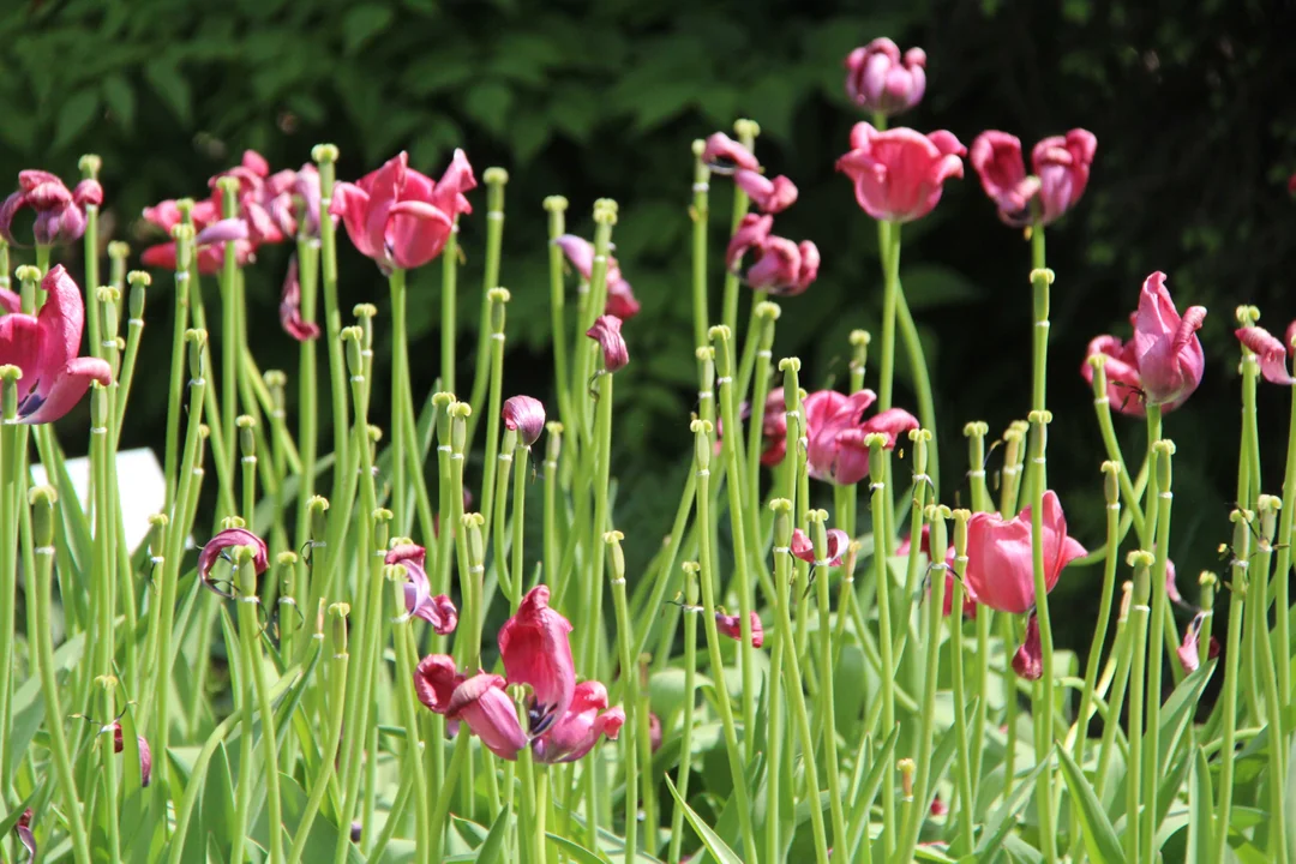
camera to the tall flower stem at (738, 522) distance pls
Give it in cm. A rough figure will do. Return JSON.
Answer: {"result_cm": 117}
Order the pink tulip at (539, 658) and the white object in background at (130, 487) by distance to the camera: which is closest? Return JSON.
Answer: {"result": "pink tulip"}
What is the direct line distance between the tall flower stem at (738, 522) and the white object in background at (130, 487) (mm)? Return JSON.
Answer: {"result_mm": 689}
